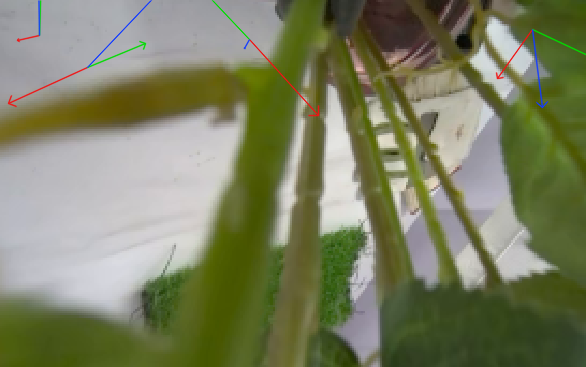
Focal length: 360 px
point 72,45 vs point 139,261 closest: Point 72,45
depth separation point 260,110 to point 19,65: 0.215 m
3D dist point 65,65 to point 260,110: 0.286 m
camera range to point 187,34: 0.323 m
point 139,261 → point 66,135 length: 0.152 m
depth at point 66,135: 0.315 m
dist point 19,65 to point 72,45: 0.036 m
